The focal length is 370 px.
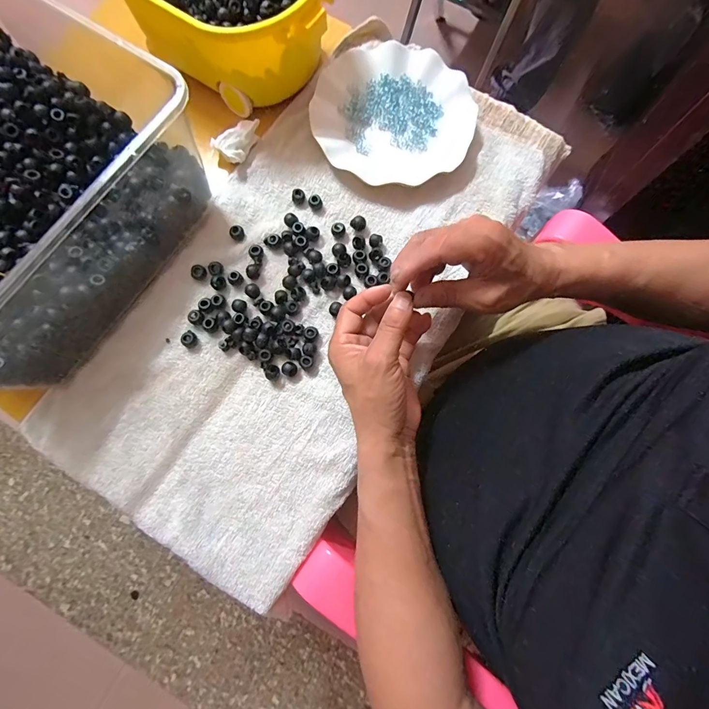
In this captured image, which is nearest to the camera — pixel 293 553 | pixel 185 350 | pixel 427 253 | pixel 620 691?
pixel 620 691

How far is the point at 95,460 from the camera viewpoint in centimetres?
35.9

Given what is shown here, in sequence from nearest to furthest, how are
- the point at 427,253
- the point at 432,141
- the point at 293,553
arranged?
the point at 427,253 → the point at 293,553 → the point at 432,141

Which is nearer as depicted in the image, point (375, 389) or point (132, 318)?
point (375, 389)

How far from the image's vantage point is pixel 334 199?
419 millimetres

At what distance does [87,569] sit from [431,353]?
0.901 metres

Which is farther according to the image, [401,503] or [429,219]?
[429,219]

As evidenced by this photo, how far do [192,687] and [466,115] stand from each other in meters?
1.092

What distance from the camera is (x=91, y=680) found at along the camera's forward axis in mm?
922

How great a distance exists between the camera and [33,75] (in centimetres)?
36.9

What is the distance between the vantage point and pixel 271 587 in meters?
0.332

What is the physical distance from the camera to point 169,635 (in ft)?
2.489

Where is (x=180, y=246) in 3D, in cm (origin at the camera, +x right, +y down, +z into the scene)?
(-18.9, -11.7, 40.3)

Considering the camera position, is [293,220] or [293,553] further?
[293,220]

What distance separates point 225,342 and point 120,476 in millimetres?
161

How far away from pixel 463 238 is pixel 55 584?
3.478 feet

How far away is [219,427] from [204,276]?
0.161 metres

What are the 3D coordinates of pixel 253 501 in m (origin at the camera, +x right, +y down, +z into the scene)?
(-0.096, 0.139, 0.349)

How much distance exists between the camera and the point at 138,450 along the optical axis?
1.184 ft

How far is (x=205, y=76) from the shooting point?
41.9 cm

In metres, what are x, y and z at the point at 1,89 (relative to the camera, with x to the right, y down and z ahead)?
(-0.341, -0.256, 0.357)

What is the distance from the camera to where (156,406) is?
36.9 centimetres

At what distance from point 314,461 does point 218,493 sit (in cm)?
9.5
